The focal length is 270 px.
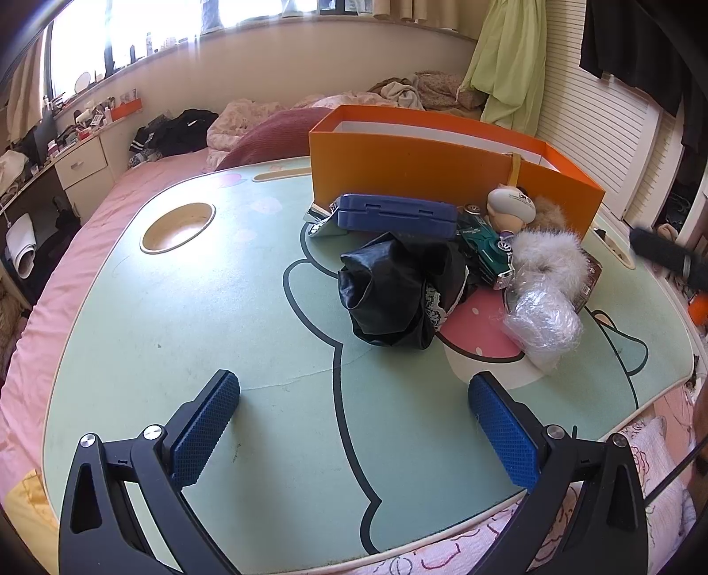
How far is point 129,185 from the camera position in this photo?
67.2cm

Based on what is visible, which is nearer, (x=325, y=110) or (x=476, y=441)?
(x=476, y=441)

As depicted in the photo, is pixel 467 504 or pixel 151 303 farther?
pixel 151 303

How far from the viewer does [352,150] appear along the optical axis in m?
0.16

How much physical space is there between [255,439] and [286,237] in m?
0.13

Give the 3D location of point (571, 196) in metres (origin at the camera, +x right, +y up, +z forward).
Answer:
(0.177, 0.086, 0.160)

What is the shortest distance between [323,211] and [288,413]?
0.13 m

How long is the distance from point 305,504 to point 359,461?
0.03 meters

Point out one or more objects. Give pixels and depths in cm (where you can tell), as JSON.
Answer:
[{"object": "orange box", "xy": [443, 164], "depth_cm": 15.9}, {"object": "blue case", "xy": [396, 217]}, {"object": "green toy car", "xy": [485, 252], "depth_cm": 14.7}, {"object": "black bag", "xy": [398, 292], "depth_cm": 10.1}, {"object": "round-headed doll", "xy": [511, 206], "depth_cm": 15.4}, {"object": "green table", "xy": [221, 310], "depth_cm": 13.9}]

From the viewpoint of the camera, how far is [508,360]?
0.391ft

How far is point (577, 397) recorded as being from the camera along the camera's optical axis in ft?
0.34

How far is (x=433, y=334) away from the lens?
0.395 ft

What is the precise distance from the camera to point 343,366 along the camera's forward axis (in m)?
0.12

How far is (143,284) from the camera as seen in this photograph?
15.3cm

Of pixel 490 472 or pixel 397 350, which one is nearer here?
pixel 490 472

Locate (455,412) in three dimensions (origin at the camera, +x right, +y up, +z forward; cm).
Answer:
(4.3, -4.6, 10.4)

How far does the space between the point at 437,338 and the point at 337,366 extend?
5.0 cm

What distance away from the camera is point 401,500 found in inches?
3.19
